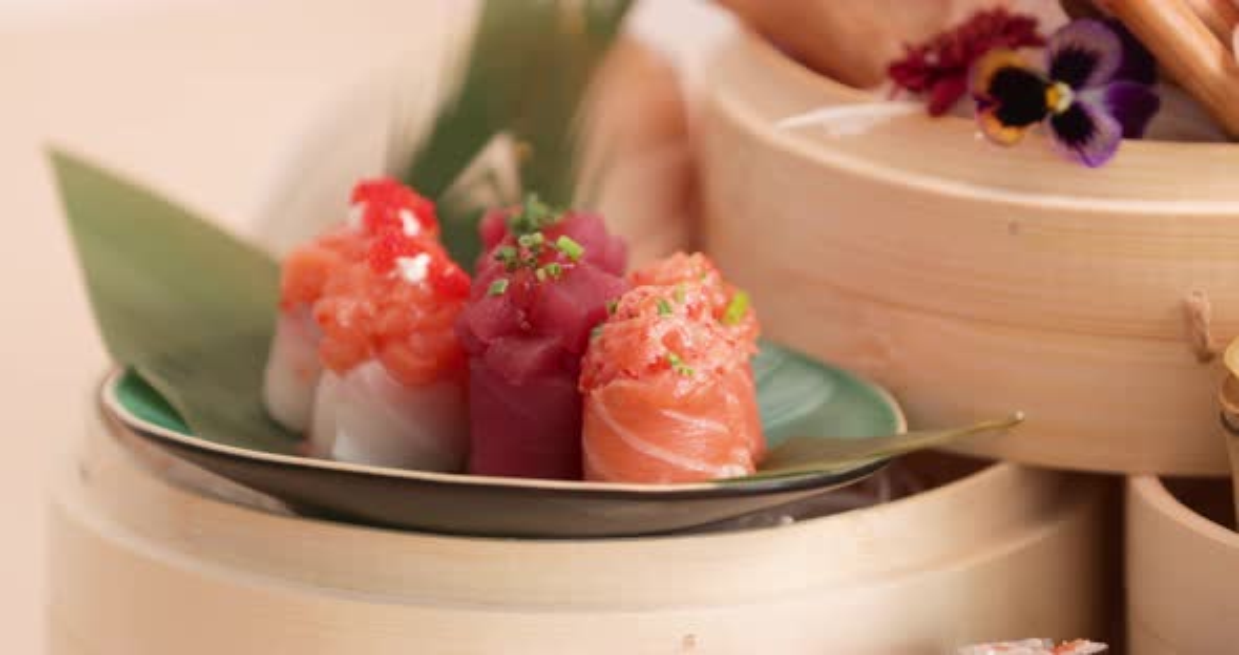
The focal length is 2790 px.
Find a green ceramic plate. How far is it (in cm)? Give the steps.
Position in the image: (536, 496)
Edge pixels: (114, 427), (883, 458)
Apparent size = sqrt((883 - 114)^2 + (458 - 427)^2) = 770 px
Actual size ≈ 15.0 cm
Distance = focal length * actual size / apparent size = 2790 * 15.0 / 770 = 54.4 cm
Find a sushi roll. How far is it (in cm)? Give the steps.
Position in the image: (372, 339)
Edge pixels: (372, 181), (372, 462)
Apparent size = 462 - 181 = 281 px
Actual size ≈ 6.0 cm
Distance = focal length * actual size / apparent size = 2790 * 6.0 / 281 = 59.6 cm
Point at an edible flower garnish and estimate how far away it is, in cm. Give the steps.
Position in the image: (1069, 91)
Edge pixels: (975, 99), (1149, 87)
Apparent size = sqrt((1149 - 975)^2 + (99 - 87)^2) = 174 px
Actual size ≈ 3.6 cm
Distance = focal length * actual size / apparent size = 2790 * 3.6 / 174 = 57.7 cm
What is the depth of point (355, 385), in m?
0.588
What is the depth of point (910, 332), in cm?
59.9
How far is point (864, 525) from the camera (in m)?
0.554
